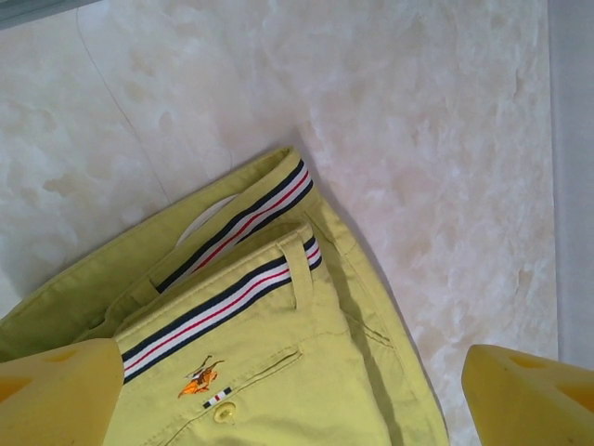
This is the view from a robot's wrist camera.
The side-to-side move that centers the gripper on the waistband near <232, 297> is 32 millimeters left.
The fingertips would come level with the waistband near <232, 297> after a forward move of 87 millimeters.
